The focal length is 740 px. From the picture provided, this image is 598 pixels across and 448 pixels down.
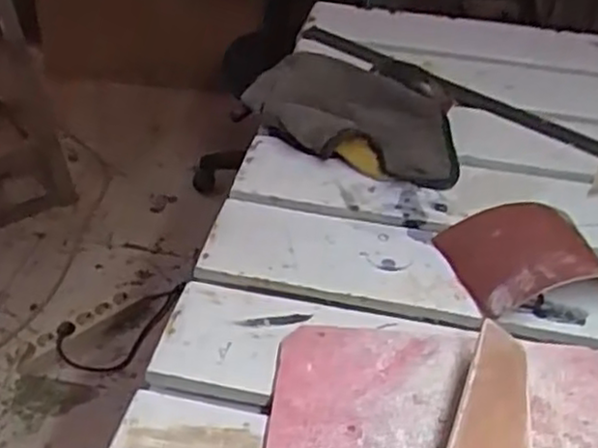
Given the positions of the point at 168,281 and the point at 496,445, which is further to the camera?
the point at 168,281

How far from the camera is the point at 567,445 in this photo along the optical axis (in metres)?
0.463

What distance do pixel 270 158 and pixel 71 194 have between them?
4.177 ft

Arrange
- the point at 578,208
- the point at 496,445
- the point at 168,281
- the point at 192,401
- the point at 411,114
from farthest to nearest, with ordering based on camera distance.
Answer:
the point at 168,281, the point at 411,114, the point at 578,208, the point at 192,401, the point at 496,445

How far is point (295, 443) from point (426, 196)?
0.906 ft

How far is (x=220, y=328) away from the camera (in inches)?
21.07

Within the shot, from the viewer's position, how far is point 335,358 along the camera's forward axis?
50.8cm

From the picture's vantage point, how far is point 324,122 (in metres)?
0.695

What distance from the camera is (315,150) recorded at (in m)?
0.703

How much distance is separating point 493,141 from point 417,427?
0.331m

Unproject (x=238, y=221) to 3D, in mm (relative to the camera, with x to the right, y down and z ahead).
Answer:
(-51, -2, 624)

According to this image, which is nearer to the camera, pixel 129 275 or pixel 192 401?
pixel 192 401

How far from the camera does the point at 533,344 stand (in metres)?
0.522

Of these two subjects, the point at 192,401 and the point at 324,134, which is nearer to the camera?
the point at 192,401

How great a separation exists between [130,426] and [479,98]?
0.483 metres

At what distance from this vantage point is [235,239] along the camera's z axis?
23.86 inches

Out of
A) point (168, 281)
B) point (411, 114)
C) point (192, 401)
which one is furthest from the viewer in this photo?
point (168, 281)

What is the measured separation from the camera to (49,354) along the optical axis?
4.880 ft

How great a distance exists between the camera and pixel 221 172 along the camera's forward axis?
187.6 cm

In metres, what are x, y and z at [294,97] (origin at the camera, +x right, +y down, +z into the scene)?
(-0.005, -0.129, 0.755)

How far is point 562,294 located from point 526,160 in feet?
0.562

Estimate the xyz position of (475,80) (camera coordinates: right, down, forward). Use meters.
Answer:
(0.185, -0.150, 0.777)

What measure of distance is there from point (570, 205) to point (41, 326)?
48.46 inches
